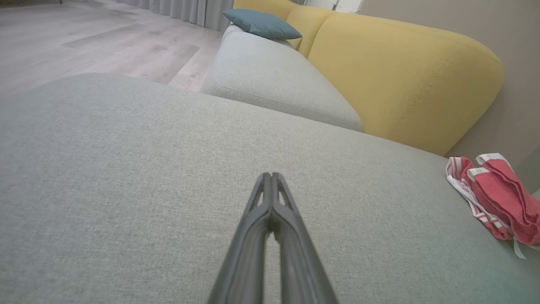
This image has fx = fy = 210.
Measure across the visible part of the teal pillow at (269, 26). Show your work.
Physical size ≈ 65.6 cm
Endpoints: (223, 11), (301, 36)
Size in pixels = sqrt((301 - 223)^2 + (36 - 11)^2) = 82 px
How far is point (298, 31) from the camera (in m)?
1.79
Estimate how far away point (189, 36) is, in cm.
237.1
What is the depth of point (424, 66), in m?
0.59
